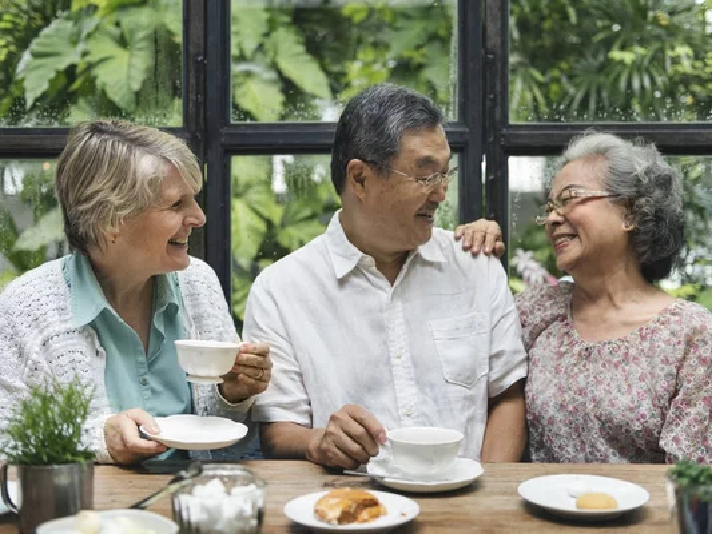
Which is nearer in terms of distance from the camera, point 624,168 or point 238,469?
point 238,469

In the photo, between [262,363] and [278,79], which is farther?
[278,79]

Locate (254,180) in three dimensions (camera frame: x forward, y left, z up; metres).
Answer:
(2.91, 0.31, 0.26)

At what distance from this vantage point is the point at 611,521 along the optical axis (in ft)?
5.07

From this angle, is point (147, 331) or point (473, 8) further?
point (473, 8)

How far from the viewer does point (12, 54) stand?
2.96 m

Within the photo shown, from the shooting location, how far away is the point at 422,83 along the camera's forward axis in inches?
115

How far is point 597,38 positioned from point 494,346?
1144mm

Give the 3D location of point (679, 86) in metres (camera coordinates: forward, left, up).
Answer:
(2.91, -0.99, 0.55)

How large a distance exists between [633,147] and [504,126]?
52 centimetres

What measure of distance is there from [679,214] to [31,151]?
1.89 metres

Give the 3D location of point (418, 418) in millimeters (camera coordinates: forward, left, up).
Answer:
(2318, -152, -368)

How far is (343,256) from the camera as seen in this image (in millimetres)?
2381

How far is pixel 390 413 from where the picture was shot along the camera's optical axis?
91.4 inches

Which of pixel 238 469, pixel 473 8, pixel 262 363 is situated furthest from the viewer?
pixel 473 8

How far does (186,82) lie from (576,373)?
4.73 feet

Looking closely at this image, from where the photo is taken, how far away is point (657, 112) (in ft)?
9.51

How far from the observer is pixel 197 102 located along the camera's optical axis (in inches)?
112

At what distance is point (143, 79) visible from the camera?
2.92 m

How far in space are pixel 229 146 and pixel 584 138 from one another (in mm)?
1048

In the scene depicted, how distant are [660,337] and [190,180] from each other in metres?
1.15

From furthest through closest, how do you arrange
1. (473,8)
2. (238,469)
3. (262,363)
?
(473,8) > (262,363) > (238,469)

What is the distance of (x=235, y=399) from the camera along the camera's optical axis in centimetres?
213
